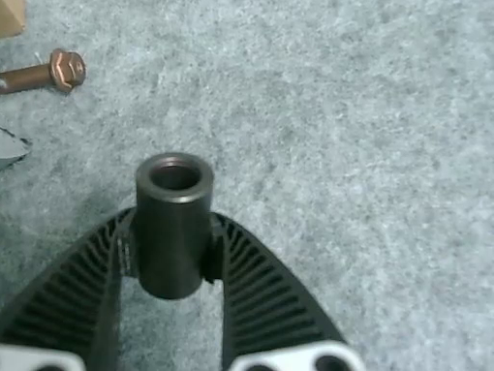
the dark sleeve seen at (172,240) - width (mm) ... 21
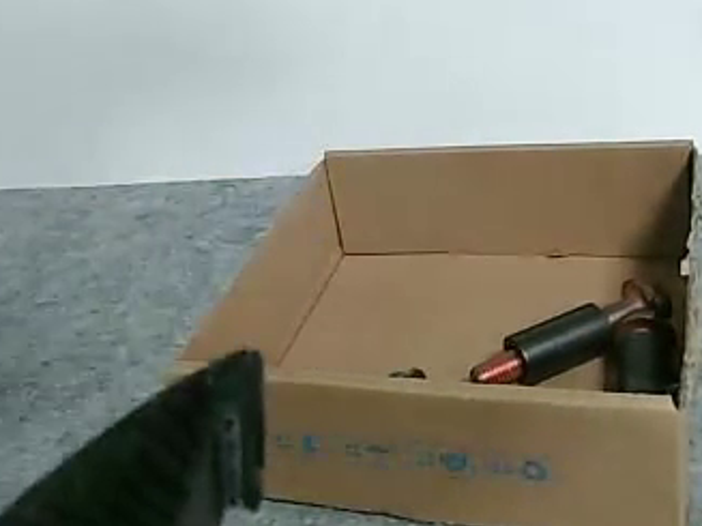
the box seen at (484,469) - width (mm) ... 166
